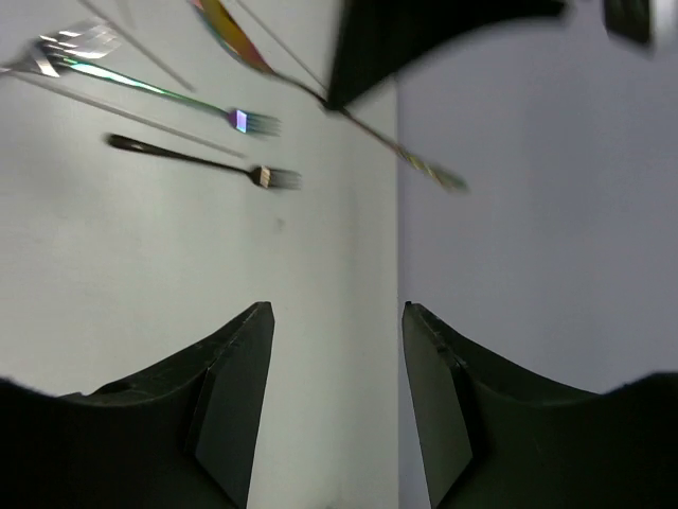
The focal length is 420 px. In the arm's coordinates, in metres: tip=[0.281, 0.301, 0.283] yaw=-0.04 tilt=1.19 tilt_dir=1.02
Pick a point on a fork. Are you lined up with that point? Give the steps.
Fork: at (267, 177)
Spot straight below the gripper: (66, 301)
Offset right in the picture ≈ 0.201 m
Offset up in the picture ≈ 0.140 m
Picture right, in the arm's axes = (cos(yaw), sin(yaw)) = (cos(-0.04), sin(-0.04)) = (0.999, -0.040)
Picture up, in the arm's axes = (-sin(yaw), cos(yaw)) = (0.040, 0.999)
Move = offset right × picture right + offset up × picture up = 0.201 × (0.999, -0.040) + 0.140 × (0.040, 0.999) = (0.206, 0.132) m
New position = tip + move = (0.281, 0.301) + (0.206, 0.132) = (0.487, 0.433) m
Length of the move = √(0.206² + 0.132²) = 0.245 m
Lined up (within 0.02 m)? 0.245 ≥ 0.02, so no
